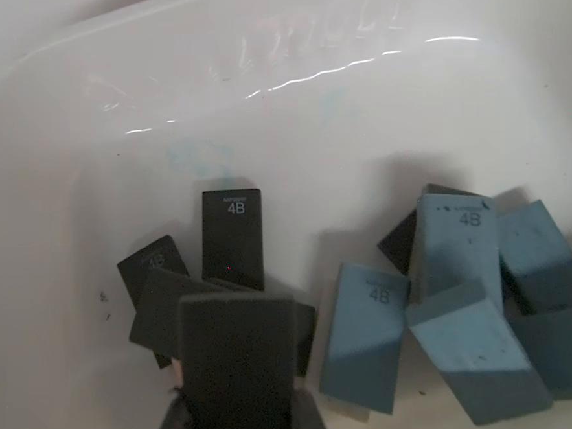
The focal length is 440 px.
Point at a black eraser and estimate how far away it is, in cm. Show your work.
Location: (229, 208)
Edges: (202, 241), (261, 239)
Size in pixels = sqrt((261 - 202)^2 + (241 - 239)^2) = 59 px
Physical size: about 2.5 cm
Depth = focal length * physical size / size in pixels = 440 * 2.5 / 59 = 18.6 cm
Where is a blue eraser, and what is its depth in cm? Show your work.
Location: (372, 294)
Edges: (330, 331), (400, 344)
Size in pixels = sqrt((400 - 330)^2 + (344 - 331)^2) = 71 px
Physical size: about 2.4 cm
Depth = focal length * physical size / size in pixels = 440 * 2.4 / 71 = 14.9 cm
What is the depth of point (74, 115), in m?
0.182
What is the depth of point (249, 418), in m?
0.087
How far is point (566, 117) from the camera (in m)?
0.182
